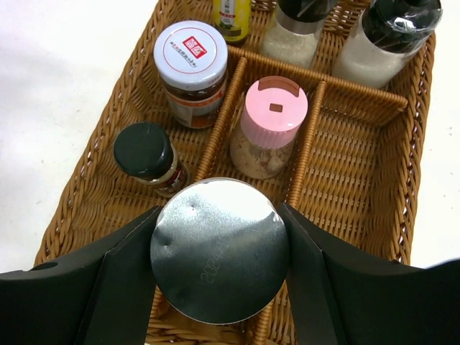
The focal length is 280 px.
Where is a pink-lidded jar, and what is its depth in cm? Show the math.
Position in the image: (274, 114)
Opposite edges: (241, 117), (295, 137)
Size in pixels = √((295 - 241)² + (137 - 117)²) = 58 px
Physical size ≈ 4.4 cm
Distance from the camera = focal length · physical size / size in pixels = 280 · 4.4 / 58 = 21.2 cm
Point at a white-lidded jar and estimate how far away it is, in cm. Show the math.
Position in the image: (190, 53)
Opposite edges: (163, 84), (226, 63)
Size in pixels = √((226 - 163)² + (84 - 63)²) = 66 px
Physical size ≈ 5.5 cm
Distance from the camera = focal length · physical size / size in pixels = 280 · 5.5 / 66 = 23.3 cm
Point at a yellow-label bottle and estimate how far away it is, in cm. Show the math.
Position in the image: (231, 14)
Opposite edges: (213, 22), (249, 22)
Size in pixels = 249 - 213 = 36 px
Physical size ≈ 3.9 cm
Distance from the camera = focal length · physical size / size in pixels = 280 · 3.9 / 36 = 30.3 cm
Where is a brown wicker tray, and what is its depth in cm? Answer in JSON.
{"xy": [350, 176], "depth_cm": 30.9}
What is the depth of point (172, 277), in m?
0.111
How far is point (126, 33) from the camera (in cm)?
35.7
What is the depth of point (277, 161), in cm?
26.2
